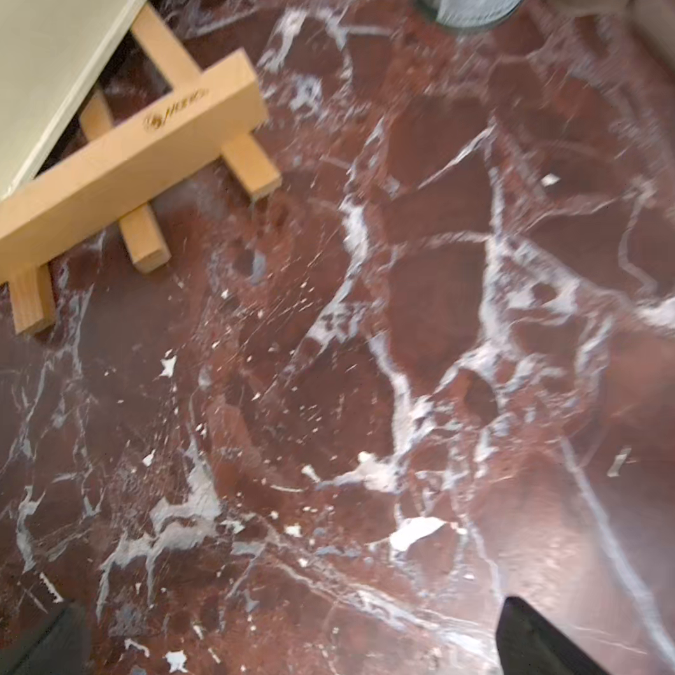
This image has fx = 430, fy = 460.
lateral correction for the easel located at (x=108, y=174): left
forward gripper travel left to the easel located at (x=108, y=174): 7.2 inches
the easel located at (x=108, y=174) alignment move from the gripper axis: 3.8 inches left, 2.9 inches up
